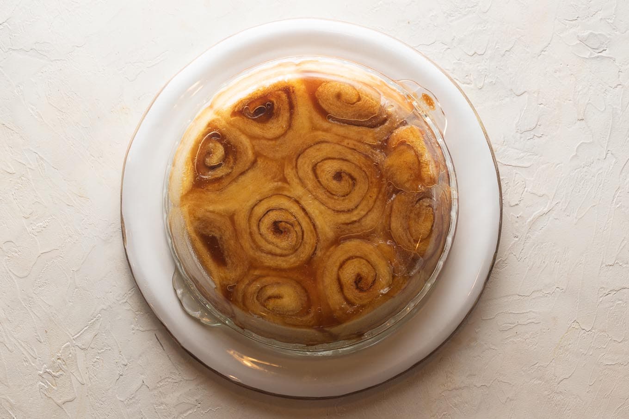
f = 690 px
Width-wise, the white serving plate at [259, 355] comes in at 324 mm.
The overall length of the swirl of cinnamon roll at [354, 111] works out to 72 mm.
